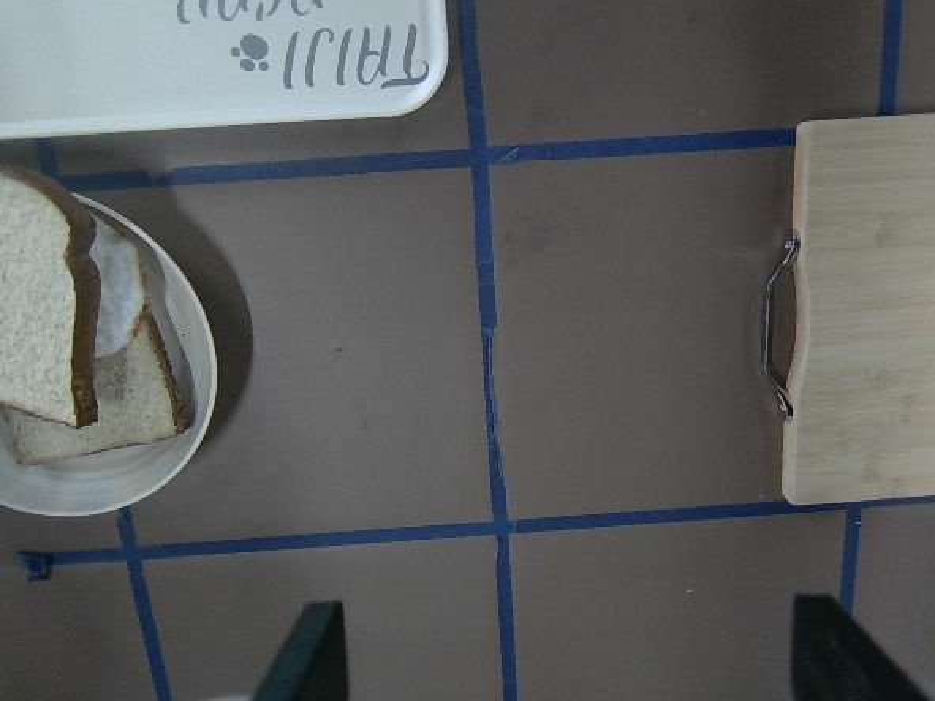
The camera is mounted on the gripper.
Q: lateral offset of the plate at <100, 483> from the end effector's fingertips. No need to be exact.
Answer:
left: 27 cm
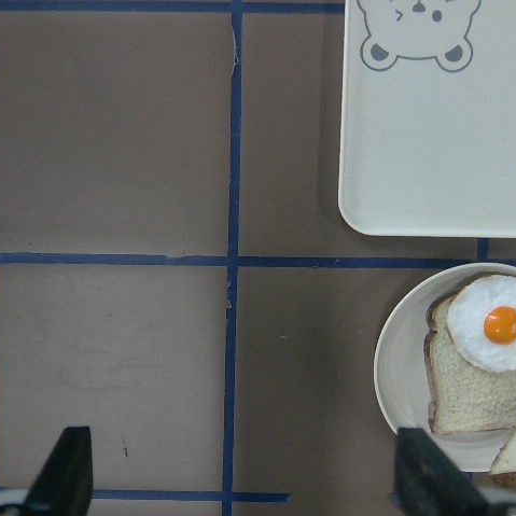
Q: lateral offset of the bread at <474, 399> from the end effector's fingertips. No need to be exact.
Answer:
right: 24 cm
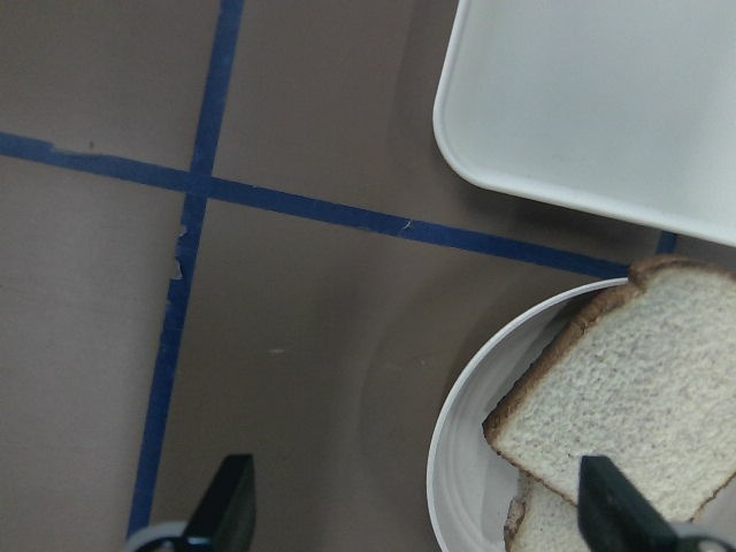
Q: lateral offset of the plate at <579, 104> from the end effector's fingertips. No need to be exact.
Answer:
right: 9 cm
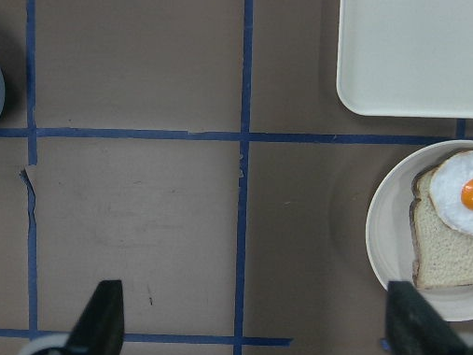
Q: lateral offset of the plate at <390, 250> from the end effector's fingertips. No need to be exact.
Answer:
right: 18 cm
